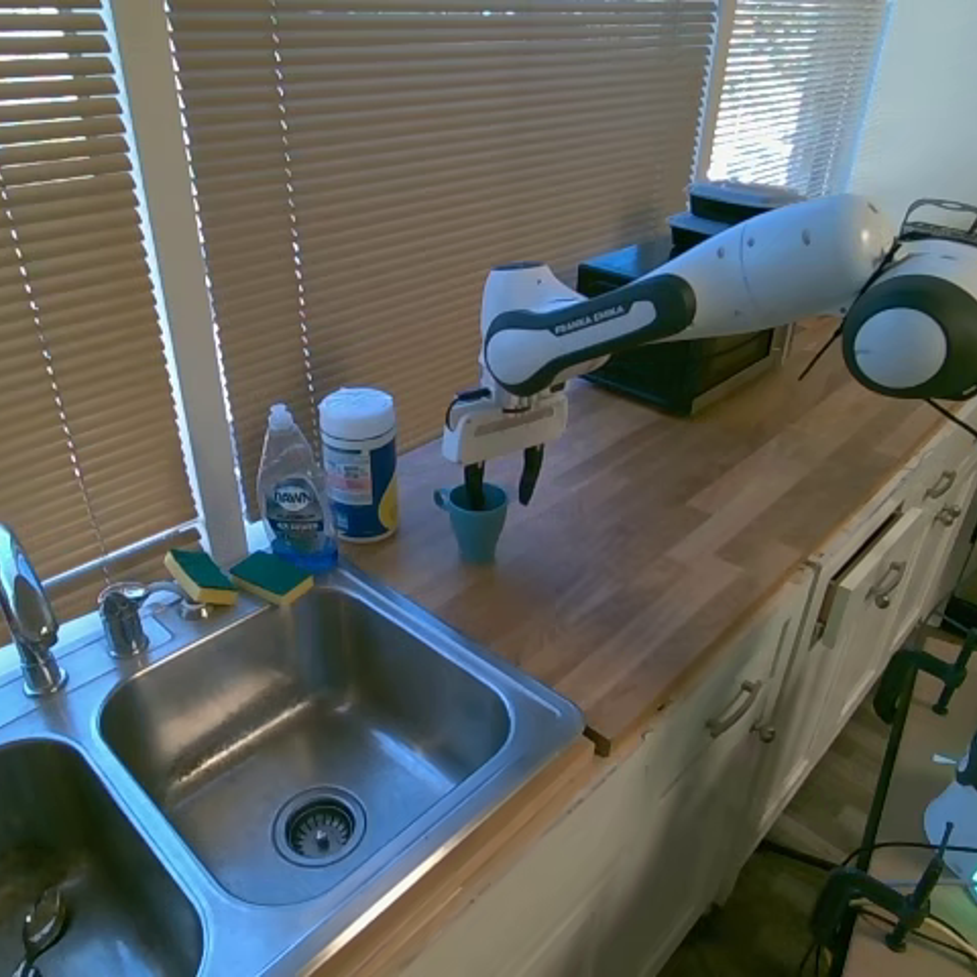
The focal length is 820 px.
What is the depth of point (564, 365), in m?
0.892
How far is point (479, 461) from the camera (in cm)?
110.6
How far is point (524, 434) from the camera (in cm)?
112.6
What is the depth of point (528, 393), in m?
0.939
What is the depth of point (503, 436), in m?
1.105
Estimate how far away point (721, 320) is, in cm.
81.0
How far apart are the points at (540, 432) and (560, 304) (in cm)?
22.5
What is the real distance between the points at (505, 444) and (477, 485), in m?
0.068
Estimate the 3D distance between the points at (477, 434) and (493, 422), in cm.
3.0
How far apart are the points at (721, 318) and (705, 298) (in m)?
0.027
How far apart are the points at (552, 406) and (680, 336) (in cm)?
32.2
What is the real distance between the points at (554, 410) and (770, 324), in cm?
37.6
